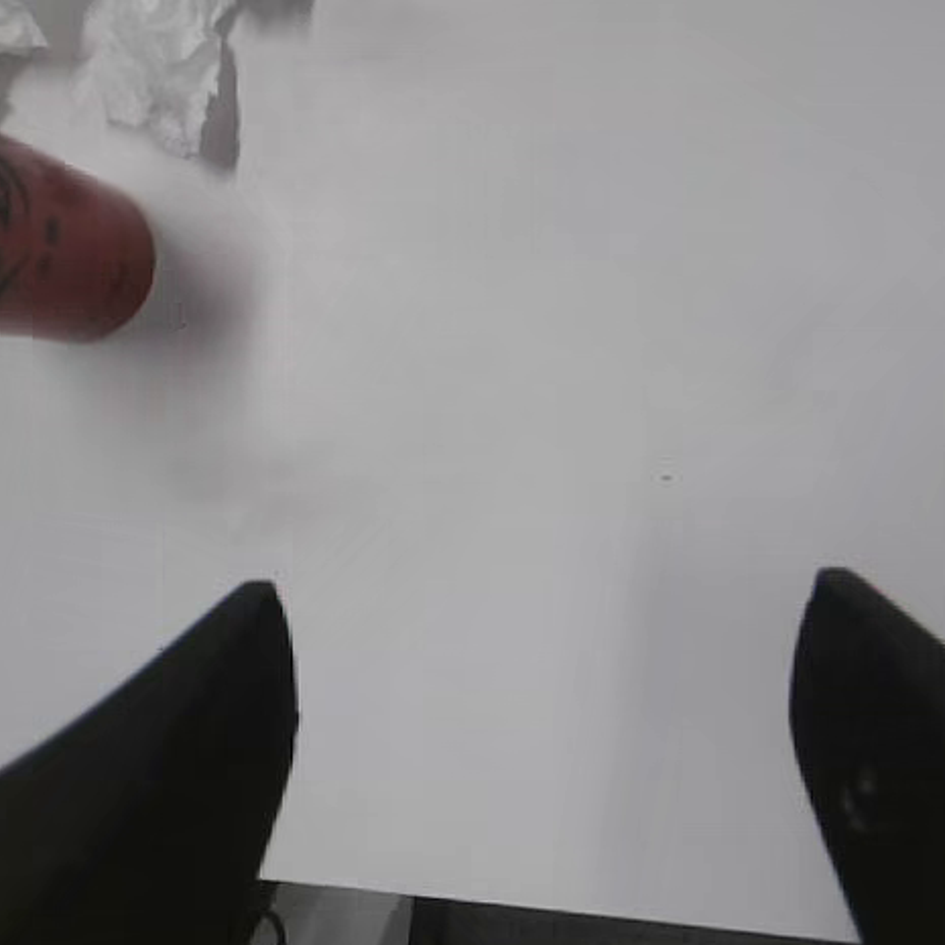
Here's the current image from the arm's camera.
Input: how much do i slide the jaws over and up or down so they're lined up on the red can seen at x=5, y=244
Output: left by 130 millimetres, up by 17 millimetres
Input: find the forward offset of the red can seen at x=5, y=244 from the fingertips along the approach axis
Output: about 148 millimetres
